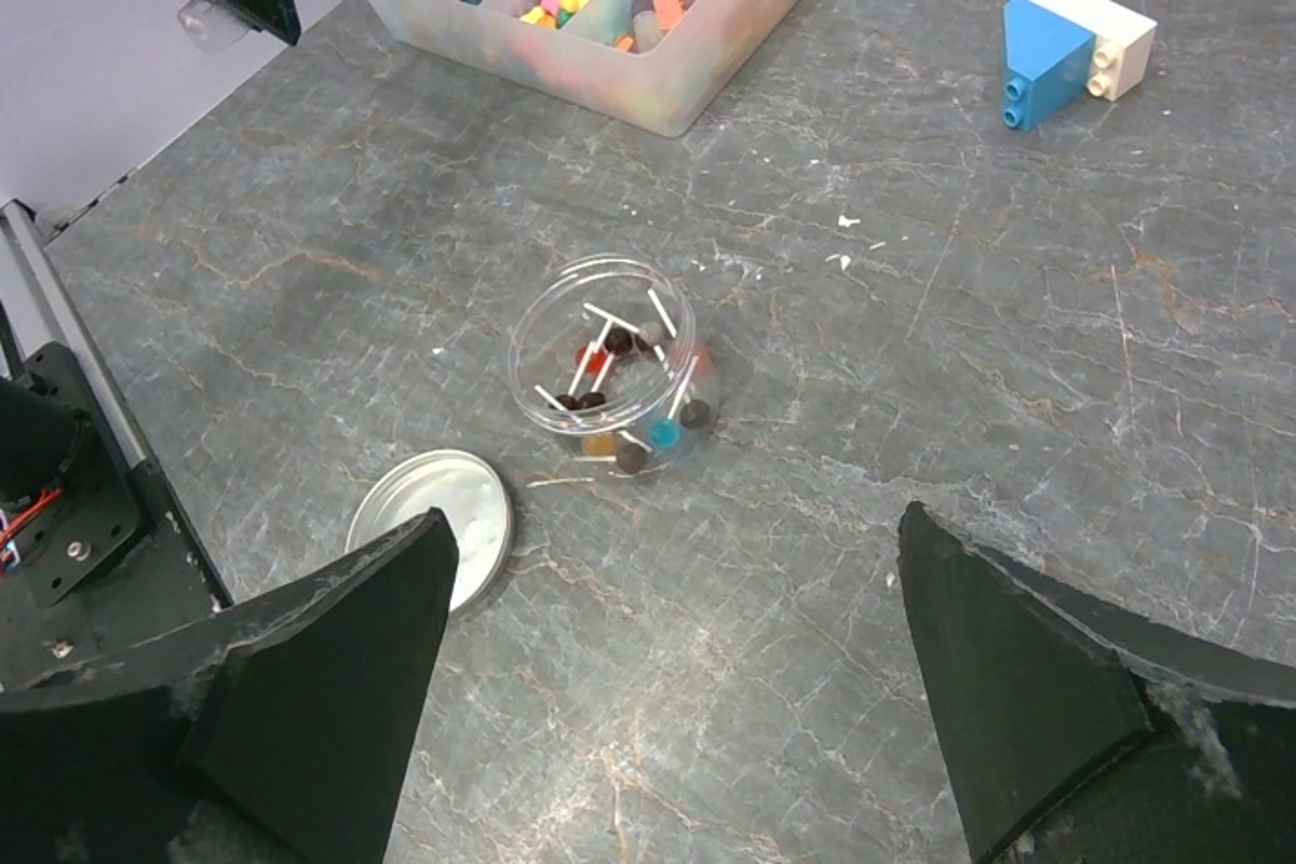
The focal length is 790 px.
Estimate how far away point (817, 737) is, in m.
0.288
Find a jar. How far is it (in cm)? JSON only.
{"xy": [614, 373], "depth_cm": 38.3}
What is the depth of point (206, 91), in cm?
68.3
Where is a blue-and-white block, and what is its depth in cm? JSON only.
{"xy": [1046, 64], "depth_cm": 35.8}
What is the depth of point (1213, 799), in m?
0.061
